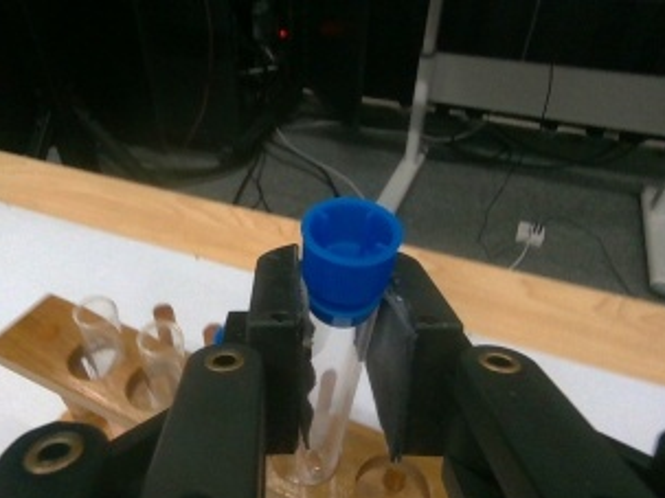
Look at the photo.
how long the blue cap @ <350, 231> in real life About 2.2 centimeters.
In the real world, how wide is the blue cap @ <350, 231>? About 1.5 centimeters.
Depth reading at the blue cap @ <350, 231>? About 8.8 centimeters.
